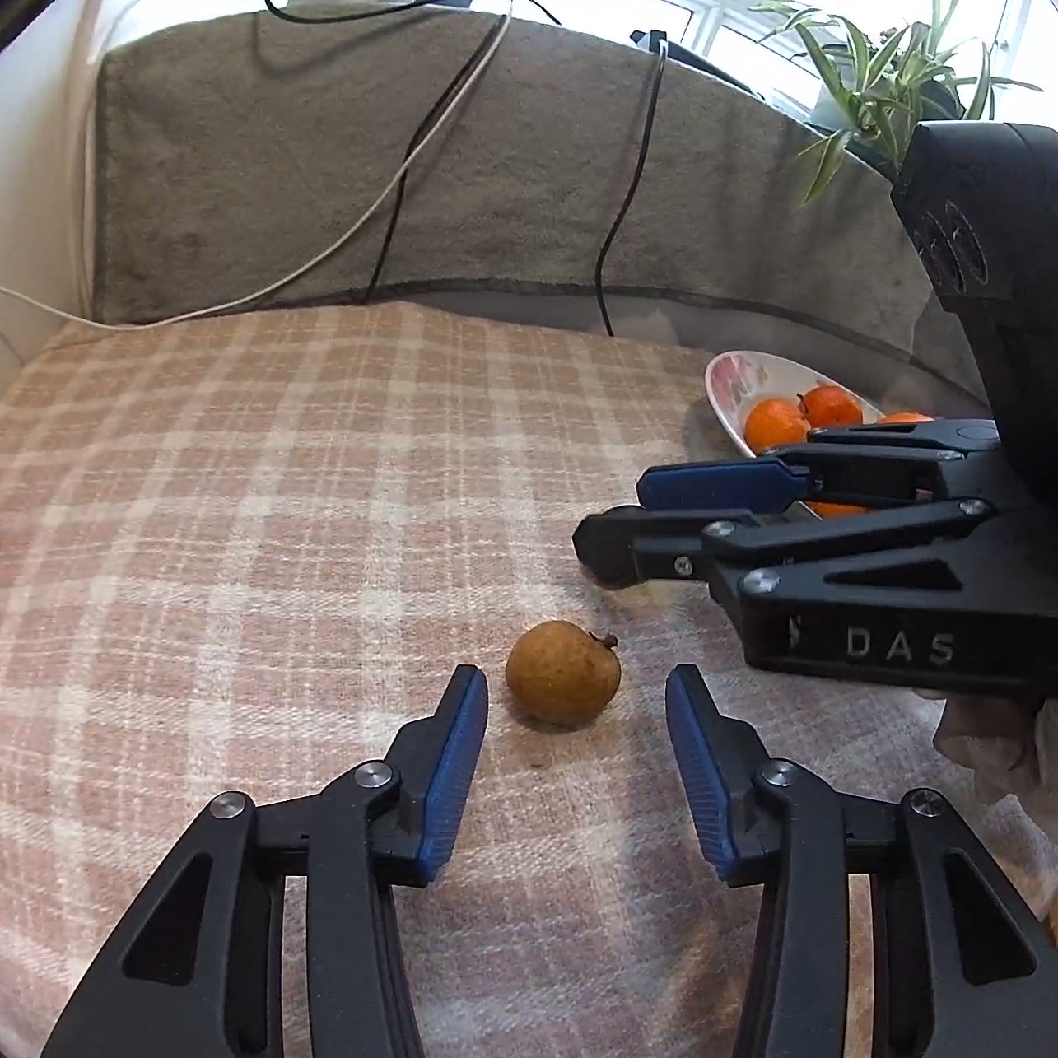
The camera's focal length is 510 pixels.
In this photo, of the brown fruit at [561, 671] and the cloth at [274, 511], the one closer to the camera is the brown fruit.
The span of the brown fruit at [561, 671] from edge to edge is 1.1 inches.
